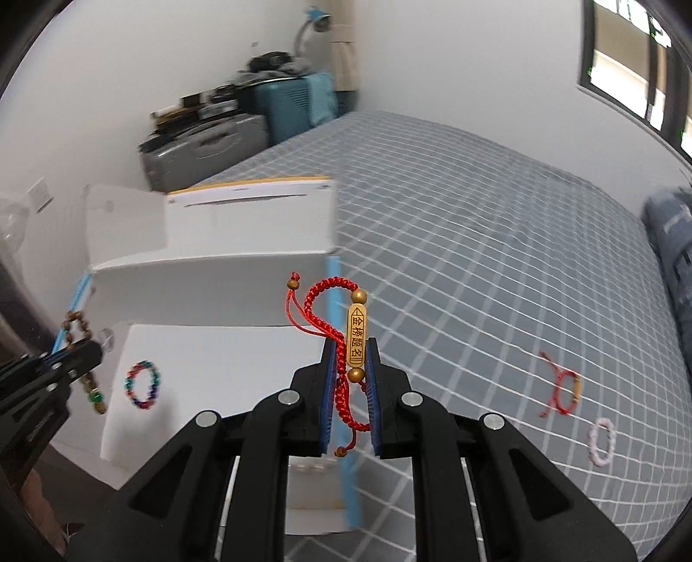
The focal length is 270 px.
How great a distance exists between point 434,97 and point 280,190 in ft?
2.934

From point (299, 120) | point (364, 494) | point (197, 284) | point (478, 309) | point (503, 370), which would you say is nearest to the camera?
point (364, 494)

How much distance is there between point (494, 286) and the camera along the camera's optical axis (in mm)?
407

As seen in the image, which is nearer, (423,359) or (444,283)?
(423,359)

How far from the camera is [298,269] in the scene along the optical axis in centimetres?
26.0

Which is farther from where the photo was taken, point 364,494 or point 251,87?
point 251,87

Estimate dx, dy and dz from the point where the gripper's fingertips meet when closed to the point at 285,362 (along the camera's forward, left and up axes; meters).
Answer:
(0.167, 0.081, -0.058)

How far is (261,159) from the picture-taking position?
2.431ft

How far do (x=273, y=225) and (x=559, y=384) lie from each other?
1.738ft

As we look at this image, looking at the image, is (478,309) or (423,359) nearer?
(423,359)

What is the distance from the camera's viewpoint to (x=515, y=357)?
12.05 inches

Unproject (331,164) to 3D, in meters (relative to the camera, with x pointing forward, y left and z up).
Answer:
(0.734, 0.063, 0.347)

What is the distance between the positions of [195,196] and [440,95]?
100.9cm

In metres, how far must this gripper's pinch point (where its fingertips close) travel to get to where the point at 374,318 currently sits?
0.220

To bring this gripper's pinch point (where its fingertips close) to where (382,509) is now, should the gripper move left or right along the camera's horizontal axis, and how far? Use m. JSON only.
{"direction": "right", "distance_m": 0.027}

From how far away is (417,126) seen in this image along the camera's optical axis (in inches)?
36.76

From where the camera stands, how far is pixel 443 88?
84.5 centimetres

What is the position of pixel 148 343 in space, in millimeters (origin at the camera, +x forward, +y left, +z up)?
(291, 292, -88)

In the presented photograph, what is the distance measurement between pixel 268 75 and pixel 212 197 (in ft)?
2.454

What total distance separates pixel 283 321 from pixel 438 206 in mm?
452

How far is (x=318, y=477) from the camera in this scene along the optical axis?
208mm

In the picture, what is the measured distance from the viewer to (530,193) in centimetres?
67.1

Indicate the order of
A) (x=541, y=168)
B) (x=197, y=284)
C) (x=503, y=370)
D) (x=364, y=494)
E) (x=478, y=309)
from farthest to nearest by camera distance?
(x=541, y=168), (x=478, y=309), (x=503, y=370), (x=197, y=284), (x=364, y=494)

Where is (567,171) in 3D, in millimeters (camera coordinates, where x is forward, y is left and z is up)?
(734, -852, 439)

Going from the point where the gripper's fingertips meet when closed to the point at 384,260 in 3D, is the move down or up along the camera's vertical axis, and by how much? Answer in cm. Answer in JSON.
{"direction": "up", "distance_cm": 7.1}

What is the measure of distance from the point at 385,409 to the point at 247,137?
38.89 inches

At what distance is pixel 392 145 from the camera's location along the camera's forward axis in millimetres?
833
